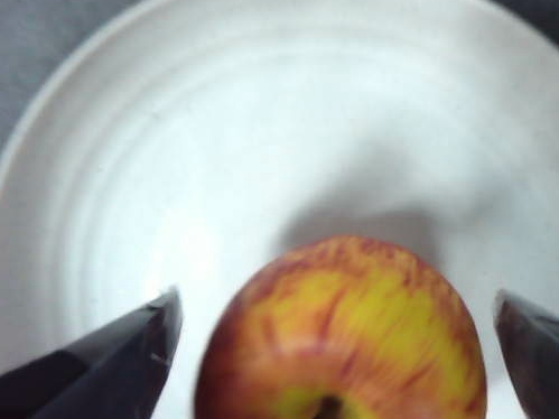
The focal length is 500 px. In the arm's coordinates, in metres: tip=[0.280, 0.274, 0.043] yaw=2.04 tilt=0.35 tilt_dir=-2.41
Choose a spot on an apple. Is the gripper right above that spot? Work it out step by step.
Apple: pixel (343, 370)
Going straight down, the gripper lands at: (340, 304)
Gap right in the image ≈ 0.004 m
Gap up in the image ≈ -0.004 m
Image right, in the arm's axes = (cos(yaw), sin(yaw)) = (cos(2.04), sin(2.04)) = (-0.452, 0.892)
Image up, in the arm's axes = (-sin(yaw), cos(yaw)) = (-0.892, -0.452)
Move = gap right × image right + gap up × image up = 0.004 × (-0.452, 0.892) + (-0.004) × (-0.892, -0.452) = (0.002, 0.005) m
Target = tip + move = (0.280, 0.274) + (0.002, 0.005) = (0.282, 0.279) m
Distance to move = √(0.002² + 0.005²) = 0.005 m
Lined up (within 0.02 m)? 0.005 < 0.02, so yes
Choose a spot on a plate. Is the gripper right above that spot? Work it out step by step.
Plate: pixel (310, 108)
Going straight down, the gripper lands at: (340, 304)
Gap right in the image ≈ -0.013 m
Gap up in the image ≈ 0.056 m
Image right, in the arm's axes = (cos(yaw), sin(yaw)) = (cos(2.04), sin(2.04)) = (-0.452, 0.892)
Image up, in the arm's axes = (-sin(yaw), cos(yaw)) = (-0.892, -0.452)
Move = gap right × image right + gap up × image up = -0.013 × (-0.452, 0.892) + 0.056 × (-0.892, -0.452) = (-0.044, -0.037) m
Target = tip + move = (0.280, 0.274) + (-0.044, -0.037) = (0.236, 0.237) m
Distance to move = √((-0.044)² + (-0.037)²) = 0.057 m
Lined up (within 0.02 m)? 0.057 ≥ 0.02, so no
